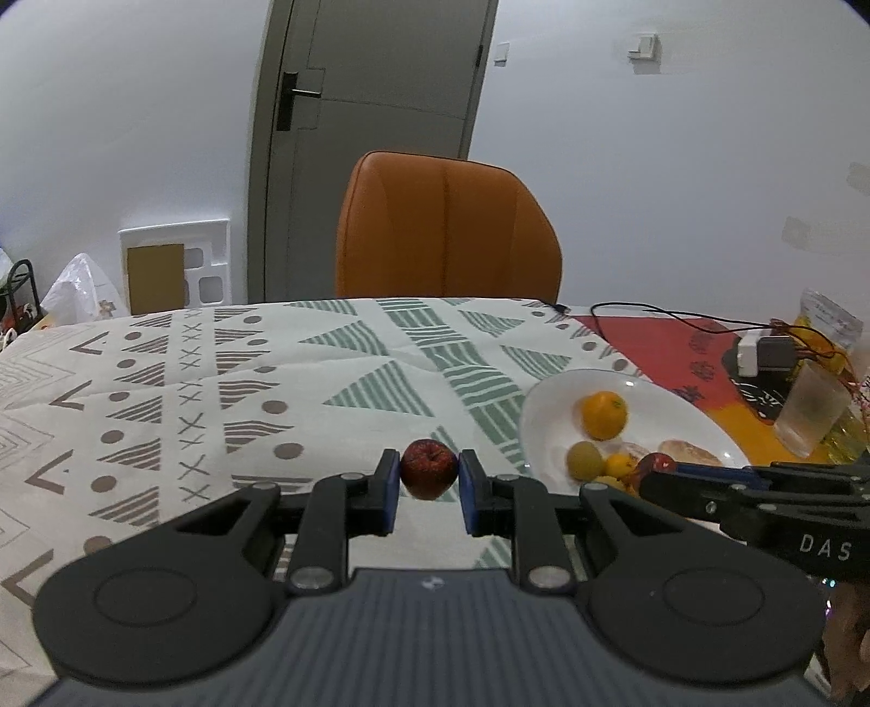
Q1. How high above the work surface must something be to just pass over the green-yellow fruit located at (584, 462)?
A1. 24 mm

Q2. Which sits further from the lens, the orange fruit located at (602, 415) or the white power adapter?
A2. The white power adapter

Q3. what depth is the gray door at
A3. 1247 mm

